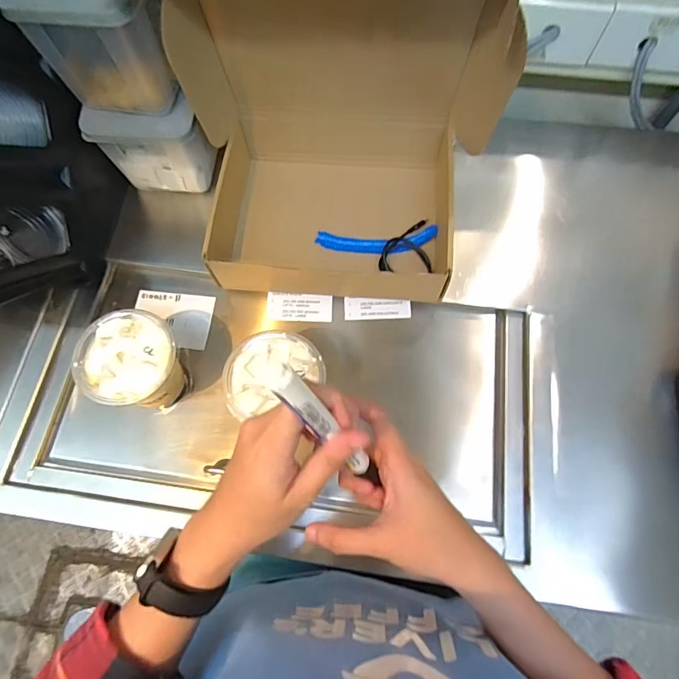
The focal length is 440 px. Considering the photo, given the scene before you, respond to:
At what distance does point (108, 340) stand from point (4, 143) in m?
0.21

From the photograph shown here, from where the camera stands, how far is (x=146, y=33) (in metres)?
0.41

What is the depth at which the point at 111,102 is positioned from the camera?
481mm

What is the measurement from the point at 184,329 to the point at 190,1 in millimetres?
325

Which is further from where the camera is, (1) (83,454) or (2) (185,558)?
(1) (83,454)

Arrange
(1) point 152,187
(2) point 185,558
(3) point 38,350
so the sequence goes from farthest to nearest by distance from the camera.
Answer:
(1) point 152,187, (3) point 38,350, (2) point 185,558

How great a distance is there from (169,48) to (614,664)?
565mm

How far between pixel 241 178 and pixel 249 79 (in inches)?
4.65

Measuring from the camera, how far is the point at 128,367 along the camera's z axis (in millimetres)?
423

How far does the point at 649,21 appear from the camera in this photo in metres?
0.50

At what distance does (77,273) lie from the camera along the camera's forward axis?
519mm

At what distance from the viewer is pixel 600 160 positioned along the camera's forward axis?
738 mm

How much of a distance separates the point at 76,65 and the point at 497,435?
0.59 metres

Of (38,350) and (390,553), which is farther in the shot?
(38,350)

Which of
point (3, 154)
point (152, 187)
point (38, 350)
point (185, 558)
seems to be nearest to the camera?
point (185, 558)

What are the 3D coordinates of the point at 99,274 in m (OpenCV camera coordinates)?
(-0.302, -0.082, 0.558)

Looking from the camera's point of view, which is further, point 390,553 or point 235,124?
point 235,124

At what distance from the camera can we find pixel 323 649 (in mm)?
225

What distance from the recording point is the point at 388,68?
45.8cm

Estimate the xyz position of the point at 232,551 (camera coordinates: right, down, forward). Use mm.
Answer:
(-62, 123, 258)

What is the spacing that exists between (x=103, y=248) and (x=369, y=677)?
1.797 ft

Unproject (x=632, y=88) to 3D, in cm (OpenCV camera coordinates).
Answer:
(37.2, -31.8, 56.2)

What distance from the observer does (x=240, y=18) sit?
417 mm
